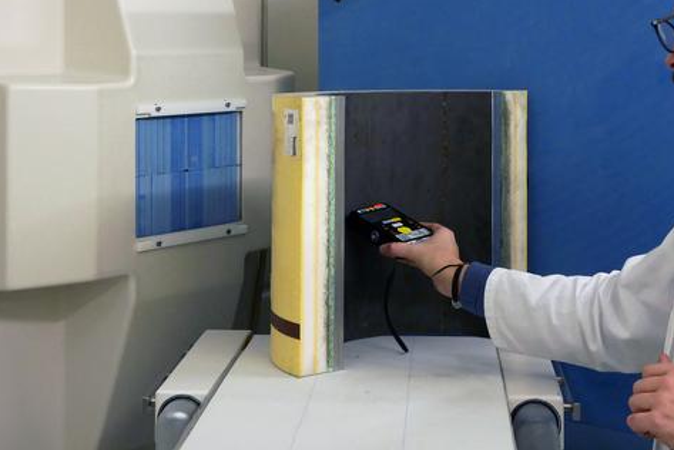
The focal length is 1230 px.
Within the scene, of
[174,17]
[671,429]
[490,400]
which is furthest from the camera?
[174,17]

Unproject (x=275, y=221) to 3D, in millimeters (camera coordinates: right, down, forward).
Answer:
(-83, -5, 1673)

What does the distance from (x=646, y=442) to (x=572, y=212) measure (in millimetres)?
367

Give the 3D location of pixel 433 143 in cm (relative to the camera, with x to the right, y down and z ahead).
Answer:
(14, -12, 183)

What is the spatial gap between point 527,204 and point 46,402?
0.81 metres

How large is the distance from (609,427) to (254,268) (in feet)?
2.22

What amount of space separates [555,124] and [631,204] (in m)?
0.17

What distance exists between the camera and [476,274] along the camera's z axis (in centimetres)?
174

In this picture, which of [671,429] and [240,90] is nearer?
[671,429]

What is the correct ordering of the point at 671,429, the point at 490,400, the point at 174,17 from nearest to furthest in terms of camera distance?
the point at 671,429 < the point at 490,400 < the point at 174,17

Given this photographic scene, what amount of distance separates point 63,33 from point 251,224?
18.5 inches

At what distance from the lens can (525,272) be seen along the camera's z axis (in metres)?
1.78

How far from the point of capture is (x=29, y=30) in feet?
5.98

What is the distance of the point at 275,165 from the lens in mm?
1658

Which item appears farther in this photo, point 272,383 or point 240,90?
point 240,90

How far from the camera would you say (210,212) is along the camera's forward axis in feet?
6.68

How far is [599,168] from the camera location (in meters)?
1.83

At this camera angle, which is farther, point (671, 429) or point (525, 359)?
point (525, 359)

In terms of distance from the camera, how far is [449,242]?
177 cm

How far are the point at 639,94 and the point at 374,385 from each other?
1.90 ft

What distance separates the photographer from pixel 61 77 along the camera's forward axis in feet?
6.05

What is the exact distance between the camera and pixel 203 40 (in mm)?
1995

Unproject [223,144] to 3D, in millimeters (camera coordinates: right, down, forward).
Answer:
(-189, -133, 2041)
